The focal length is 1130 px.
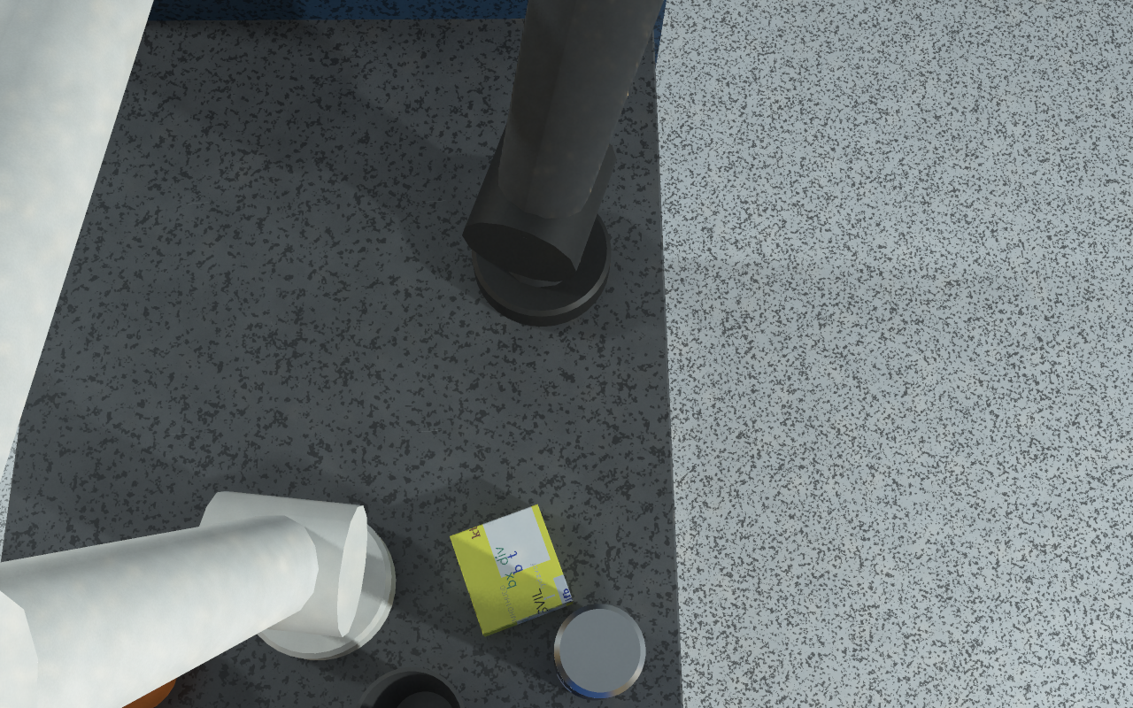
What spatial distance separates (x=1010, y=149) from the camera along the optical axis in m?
1.803

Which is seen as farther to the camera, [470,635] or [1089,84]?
[1089,84]

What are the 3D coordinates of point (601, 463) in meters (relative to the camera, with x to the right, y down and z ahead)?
(0.030, 0.094, 0.974)

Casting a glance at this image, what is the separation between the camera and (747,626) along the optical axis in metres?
1.573

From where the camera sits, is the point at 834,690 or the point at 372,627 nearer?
the point at 372,627

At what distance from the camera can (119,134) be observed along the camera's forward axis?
1.064 meters

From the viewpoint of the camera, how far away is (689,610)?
1579mm

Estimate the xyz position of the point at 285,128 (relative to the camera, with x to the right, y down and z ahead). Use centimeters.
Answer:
(-26.6, -21.3, 106.8)

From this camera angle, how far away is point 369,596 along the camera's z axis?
903 millimetres

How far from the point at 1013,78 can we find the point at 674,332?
718mm

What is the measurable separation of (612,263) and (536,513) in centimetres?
24.5

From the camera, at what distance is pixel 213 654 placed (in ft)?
1.873

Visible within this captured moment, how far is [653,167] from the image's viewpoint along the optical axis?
106.0cm

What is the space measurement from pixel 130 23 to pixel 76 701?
0.957 feet

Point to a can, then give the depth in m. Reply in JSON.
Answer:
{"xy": [598, 651], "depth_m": 0.808}

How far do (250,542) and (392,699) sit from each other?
29.8 centimetres

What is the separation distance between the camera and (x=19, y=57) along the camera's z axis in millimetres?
436

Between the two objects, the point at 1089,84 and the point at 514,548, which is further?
the point at 1089,84
